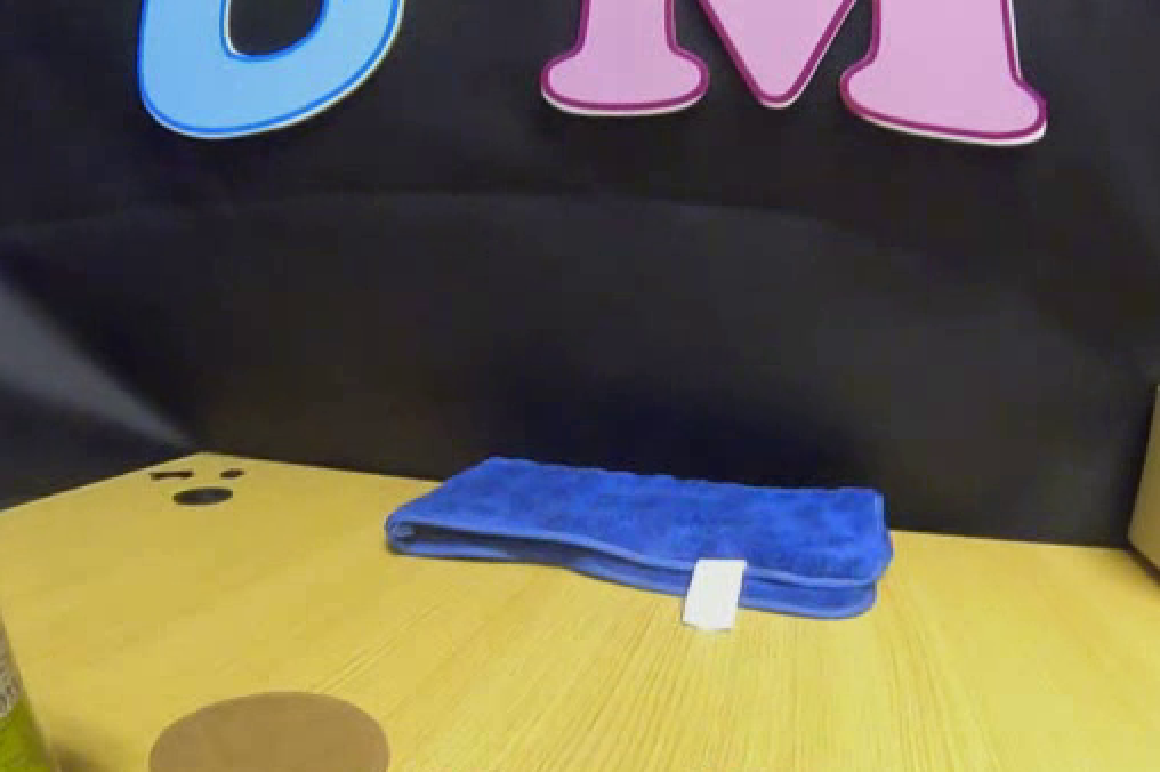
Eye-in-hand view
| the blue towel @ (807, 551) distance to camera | 0.469 m |
